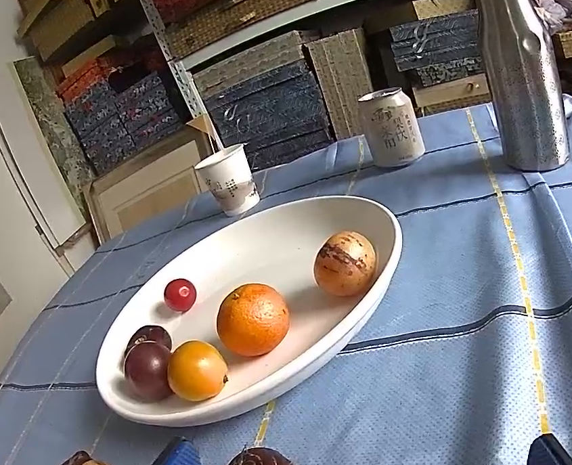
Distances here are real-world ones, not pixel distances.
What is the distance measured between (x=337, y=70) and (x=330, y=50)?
0.07 meters

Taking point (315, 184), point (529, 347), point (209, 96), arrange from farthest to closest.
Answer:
point (209, 96) → point (315, 184) → point (529, 347)

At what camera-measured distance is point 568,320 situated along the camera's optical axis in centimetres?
18.2

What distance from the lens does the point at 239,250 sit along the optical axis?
416mm

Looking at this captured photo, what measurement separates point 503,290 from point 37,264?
1.64 m

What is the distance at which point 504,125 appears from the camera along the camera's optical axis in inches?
14.30

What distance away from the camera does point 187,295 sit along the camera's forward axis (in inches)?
14.20

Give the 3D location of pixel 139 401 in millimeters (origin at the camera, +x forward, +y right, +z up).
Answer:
(261, -106, -110)

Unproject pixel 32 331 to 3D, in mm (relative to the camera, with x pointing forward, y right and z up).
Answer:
(568, -413, -130)

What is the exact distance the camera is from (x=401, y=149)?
47.1 cm

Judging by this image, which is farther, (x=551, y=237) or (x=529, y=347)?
(x=551, y=237)

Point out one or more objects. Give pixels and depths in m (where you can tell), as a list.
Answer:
- white oval bowl (363, 296)
- striped pepino melon (344, 263): 0.257 m
- drink can (392, 128): 0.462 m
- steel bottle (522, 65): 0.316 m
- paper cup (228, 181): 0.556 m

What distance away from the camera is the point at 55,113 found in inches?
63.18

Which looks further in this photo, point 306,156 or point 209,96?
point 209,96

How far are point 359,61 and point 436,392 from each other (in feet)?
4.22

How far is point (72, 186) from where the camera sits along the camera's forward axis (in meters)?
1.65

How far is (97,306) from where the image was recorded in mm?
531

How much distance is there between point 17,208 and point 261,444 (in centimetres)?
160.0
